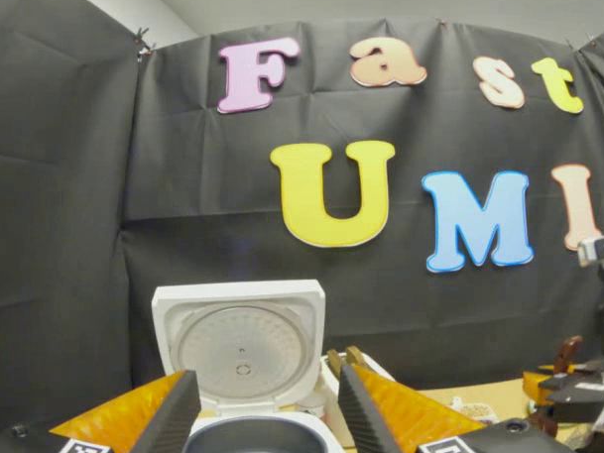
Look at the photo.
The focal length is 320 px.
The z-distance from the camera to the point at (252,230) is 94 cm.
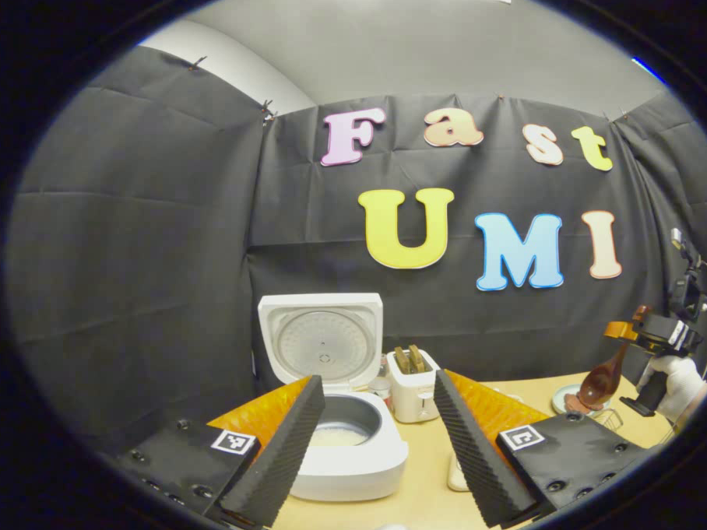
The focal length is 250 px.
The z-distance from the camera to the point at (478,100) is 80 cm.
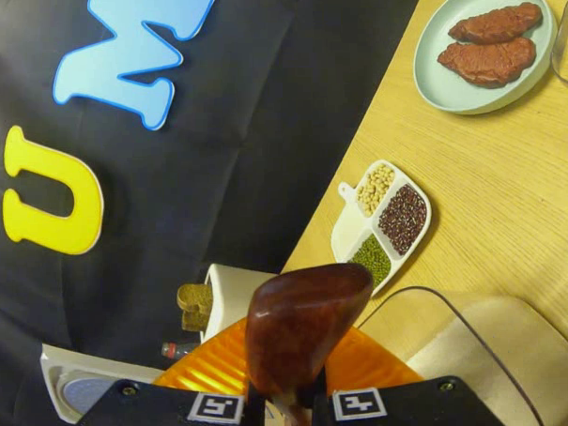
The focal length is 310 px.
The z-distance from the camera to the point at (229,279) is 41 cm.
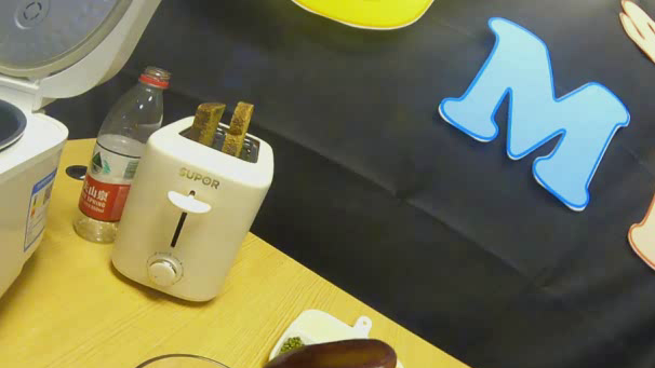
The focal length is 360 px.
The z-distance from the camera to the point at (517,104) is 57 cm.
